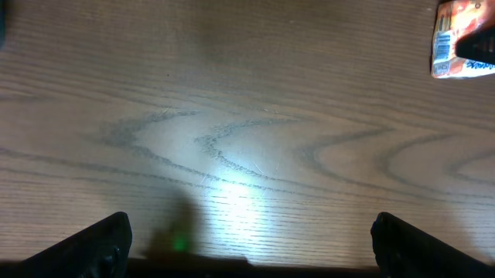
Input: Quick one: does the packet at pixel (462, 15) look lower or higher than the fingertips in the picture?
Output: higher
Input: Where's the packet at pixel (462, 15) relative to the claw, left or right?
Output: right
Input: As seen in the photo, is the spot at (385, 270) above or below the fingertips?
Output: below
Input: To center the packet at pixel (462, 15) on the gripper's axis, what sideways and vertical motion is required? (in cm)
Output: 21.4 cm to the right, 7.4 cm up
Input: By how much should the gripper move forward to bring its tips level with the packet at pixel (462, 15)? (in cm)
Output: 20.8 cm
